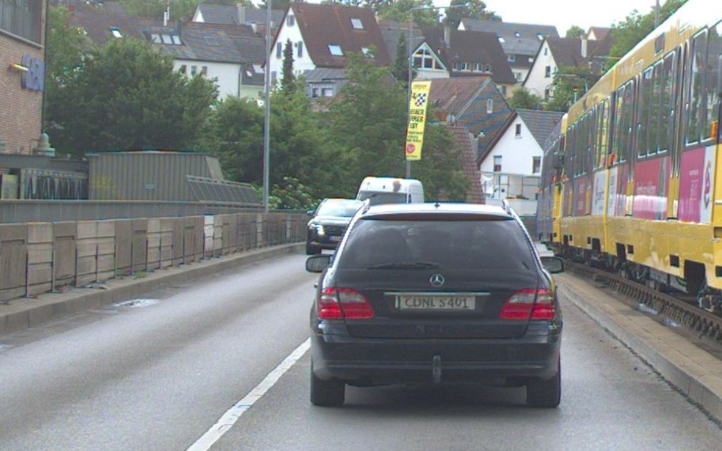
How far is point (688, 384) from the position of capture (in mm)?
22488

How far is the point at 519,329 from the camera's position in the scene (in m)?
18.0

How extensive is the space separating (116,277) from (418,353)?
835 inches

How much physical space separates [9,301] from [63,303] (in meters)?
2.39

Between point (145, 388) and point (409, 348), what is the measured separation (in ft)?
13.5

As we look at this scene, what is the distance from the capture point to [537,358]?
17.9 meters

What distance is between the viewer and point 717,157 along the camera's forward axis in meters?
27.0

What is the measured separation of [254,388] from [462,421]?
3133mm

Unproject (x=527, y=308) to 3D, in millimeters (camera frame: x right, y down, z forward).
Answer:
(1107, 546, 18026)

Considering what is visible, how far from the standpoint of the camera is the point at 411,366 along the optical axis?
17933mm

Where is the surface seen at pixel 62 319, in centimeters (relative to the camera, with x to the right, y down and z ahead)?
(-336, 105, 3075)

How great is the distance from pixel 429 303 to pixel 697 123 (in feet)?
41.0

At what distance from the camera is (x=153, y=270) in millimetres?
43195

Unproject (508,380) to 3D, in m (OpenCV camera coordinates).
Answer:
(0.98, 1.02, 17.97)

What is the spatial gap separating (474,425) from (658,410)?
6.67 feet

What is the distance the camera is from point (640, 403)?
2066cm

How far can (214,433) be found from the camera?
17717mm

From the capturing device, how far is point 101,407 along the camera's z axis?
19.7 metres
